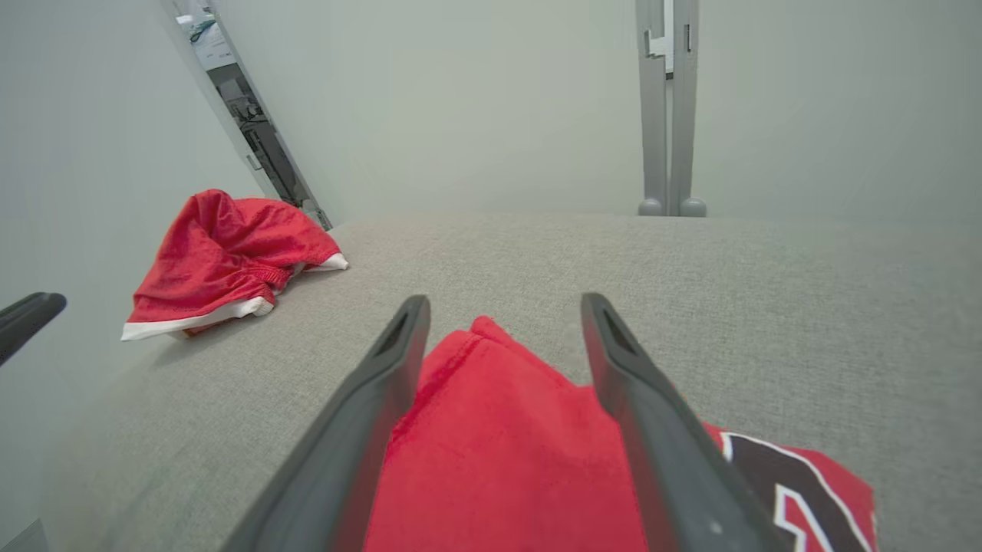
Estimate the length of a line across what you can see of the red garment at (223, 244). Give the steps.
Physical size ≈ 13.9 cm
Endpoints: (213, 189), (238, 316)
Size in pixels = sqrt((238 - 213)^2 + (316 - 189)^2) = 129 px
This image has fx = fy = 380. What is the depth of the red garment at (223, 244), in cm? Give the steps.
Distance from the camera = focal length * physical size / size in pixels = 380 * 13.9 / 129 = 40.9 cm
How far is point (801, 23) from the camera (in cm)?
44.8
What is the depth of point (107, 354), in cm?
69.5
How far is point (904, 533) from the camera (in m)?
0.133
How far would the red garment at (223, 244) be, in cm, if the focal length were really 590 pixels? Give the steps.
Distance from the camera = focal length * physical size / size in pixels = 590 * 13.9 / 129 = 63.6 cm
